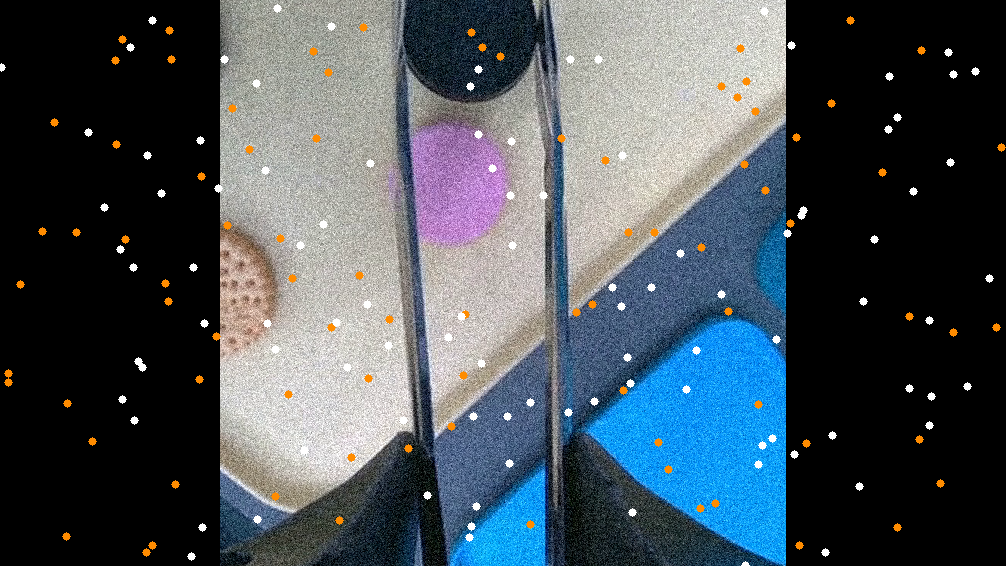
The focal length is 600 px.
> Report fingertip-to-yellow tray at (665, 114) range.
approximately 16.2 cm
